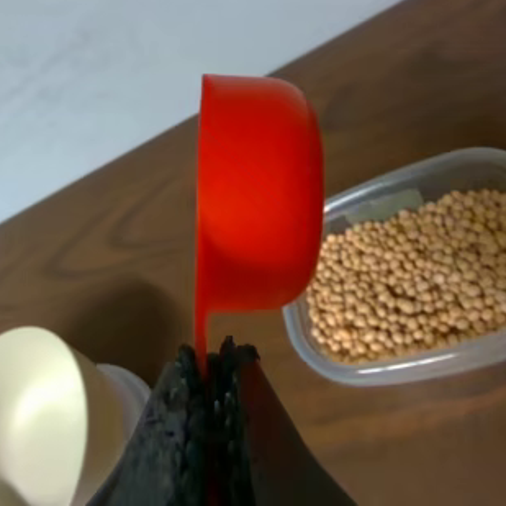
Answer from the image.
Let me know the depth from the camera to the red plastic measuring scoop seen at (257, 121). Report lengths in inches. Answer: 3.8 in.
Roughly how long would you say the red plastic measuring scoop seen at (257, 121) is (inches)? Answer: 1.8 in.
